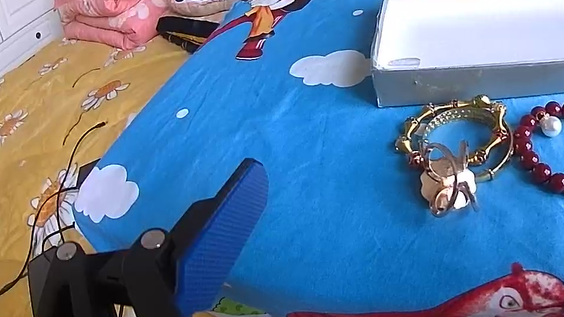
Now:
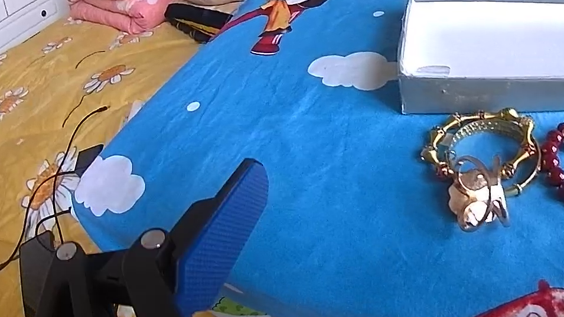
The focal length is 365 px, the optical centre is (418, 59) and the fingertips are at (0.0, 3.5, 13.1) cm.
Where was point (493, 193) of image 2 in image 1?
[459, 177]
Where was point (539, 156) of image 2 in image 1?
[511, 141]
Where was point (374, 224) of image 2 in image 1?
[349, 215]
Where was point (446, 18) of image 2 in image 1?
[424, 12]
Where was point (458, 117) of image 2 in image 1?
[432, 107]
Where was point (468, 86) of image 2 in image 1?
[440, 76]
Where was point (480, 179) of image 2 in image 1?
[451, 166]
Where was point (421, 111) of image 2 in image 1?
[396, 103]
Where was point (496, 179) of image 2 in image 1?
[462, 164]
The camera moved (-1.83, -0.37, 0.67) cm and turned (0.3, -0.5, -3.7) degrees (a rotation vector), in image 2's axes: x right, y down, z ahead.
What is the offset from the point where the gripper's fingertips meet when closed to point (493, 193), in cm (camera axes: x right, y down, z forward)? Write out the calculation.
Match in image 1: (459, 177)
Lens distortion: small
Without the rotation = (459, 177) rotated by (-0.3, 0.5, 3.7) degrees = (455, 182)
Parallax in x = 455 − 493 = -38 px
Pixels from centre = 455 − 418 = 37 px
Depth = (focal length × move right − pixels from centre × move ahead) / parallax = (365 × (-1.83) − 37 × 0.67) / (-38) = (-667.95 − 24.79) / (-38) = -692.74 / (-38) = 18.2 cm
Right of the camera ≈ 4.0 cm
Down from the camera ≈ 7.1 cm
Offset = (right, down, depth) − fingertips = (4.0, 7.1, 18.2) − (0.0, 3.5, 13.1) = (4.0, 3.6, 5.1) cm
Between the fingers? no
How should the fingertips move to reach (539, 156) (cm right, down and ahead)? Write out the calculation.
Match in image 1: (511, 141)
Lens distortion: too large to triangulate
Depth ≈ 21.1 cm
Right of the camera ≈ 7.4 cm
Down from the camera ≈ 6.0 cm
Offset = (right, down, depth) − fingertips = (7.4, 6.0, 21.1) − (0.0, 3.5, 13.1) = (7.4, 2.5, 8.0) cm
Between the fingers? no
